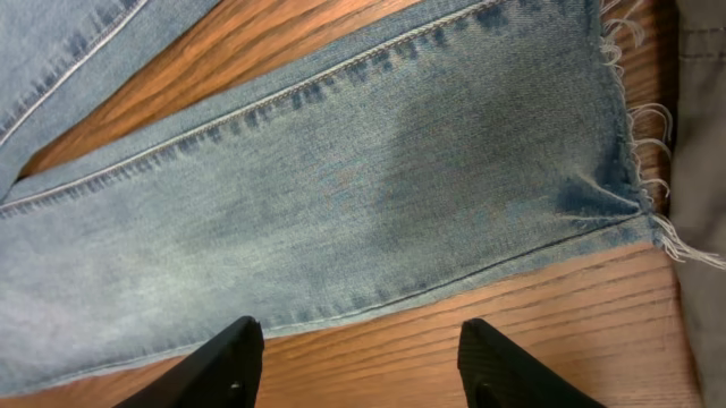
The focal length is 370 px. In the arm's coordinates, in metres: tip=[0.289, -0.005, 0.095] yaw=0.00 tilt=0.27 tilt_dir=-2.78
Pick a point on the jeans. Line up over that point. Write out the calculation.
Jeans: pixel (406, 170)
Going straight down, the gripper lands at: (413, 171)
Error right in the picture ≈ -0.003 m
Error up in the picture ≈ 0.000 m
Picture right, in the arm's axes = (cos(yaw), sin(yaw)) = (cos(0.00), sin(0.00)) = (1.000, 0.000)
Picture up, in the arm's axes = (-sin(yaw), cos(yaw)) = (0.000, 1.000)
Move = error right * picture right + error up * picture up = -0.003 * (1.000, 0.000) + 0.000 * (0.000, 1.000) = (-0.003, 0.000) m
Target = tip + move = (0.289, -0.005) + (-0.003, 0.000) = (0.286, -0.005) m
Length of the move = sqrt((-0.003)^2 + 0.000^2) = 0.003 m
Lined up already (within 0.02 m)? 0.003 < 0.02, so yes
